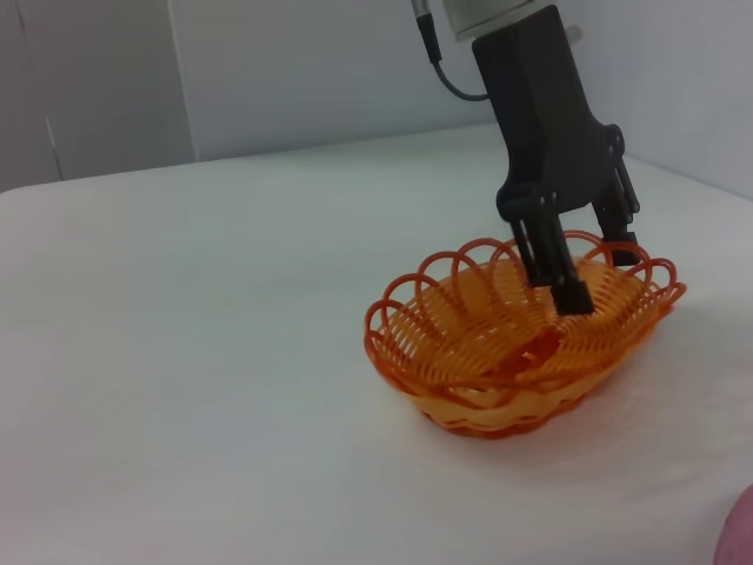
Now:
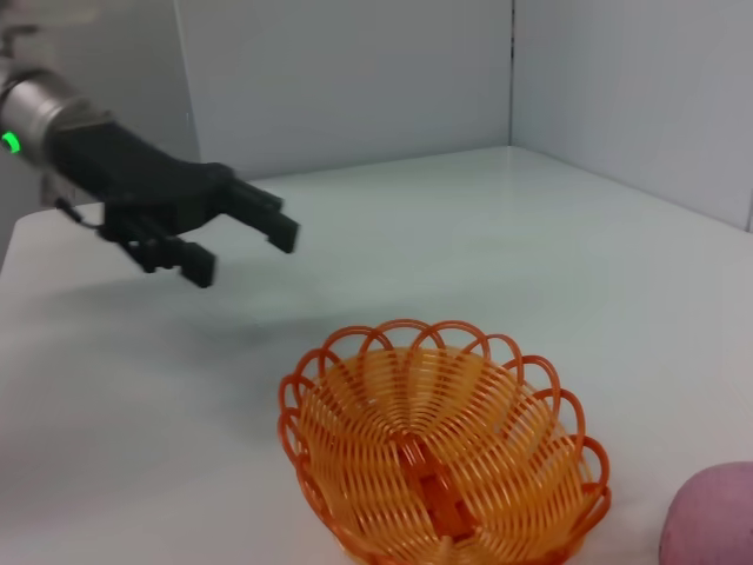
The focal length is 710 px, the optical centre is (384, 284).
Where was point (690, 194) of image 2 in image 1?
[712, 170]
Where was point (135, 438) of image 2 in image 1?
[111, 433]
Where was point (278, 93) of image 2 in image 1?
[273, 63]
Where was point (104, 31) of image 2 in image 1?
[91, 0]
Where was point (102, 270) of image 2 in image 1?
[84, 248]
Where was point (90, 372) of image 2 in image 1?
[64, 359]
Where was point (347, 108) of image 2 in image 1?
[347, 80]
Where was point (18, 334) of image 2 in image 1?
out of view
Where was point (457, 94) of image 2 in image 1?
[462, 66]
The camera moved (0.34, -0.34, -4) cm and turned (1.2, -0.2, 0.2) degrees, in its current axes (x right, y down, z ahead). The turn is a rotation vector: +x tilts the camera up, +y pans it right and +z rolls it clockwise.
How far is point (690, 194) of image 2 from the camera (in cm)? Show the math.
Same point in image 1: (712, 170)
Lens distortion: small
Corrected for the turn = (712, 170) rotated by (-1.2, 0.2, -0.2) degrees = (714, 184)
Shift in x = 714 - 690 = 24 px
Pixels from centre = 714 - 384 = 330 px
Depth = (focal length · move right - pixels from centre · move ahead) / shift = (710 · 0.34 - 330 · (-4)) / 24 = (241.4 - (-1320)) / 24 = 1561.4 / 24 = 65.1 cm
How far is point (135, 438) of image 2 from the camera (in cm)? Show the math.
Same point in image 1: (111, 433)
Lens distortion: small
Corrected for the turn = (111, 433) rotated by (-1.2, 0.2, -0.2) degrees = (113, 449)
Shift in x = 113 - 135 = -22 px
Pixels from centre = 113 - 384 = -271 px
Depth = (focal length · move right - pixels from centre · move ahead) / shift = (710 · 0.34 - (-271) · (-4)) / (-22) = (241.4 - 1084) / (-22) = -842.6 / (-22) = 38.3 cm
